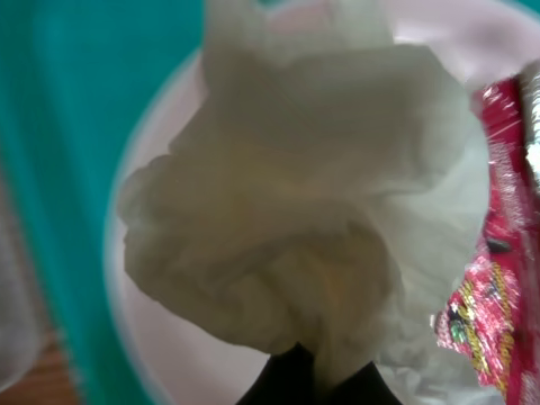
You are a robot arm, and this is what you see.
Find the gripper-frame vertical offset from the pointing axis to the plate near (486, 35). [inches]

Up by 2.7in

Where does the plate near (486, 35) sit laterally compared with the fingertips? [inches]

Right by 2.1in

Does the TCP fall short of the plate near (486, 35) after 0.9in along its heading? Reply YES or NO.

YES

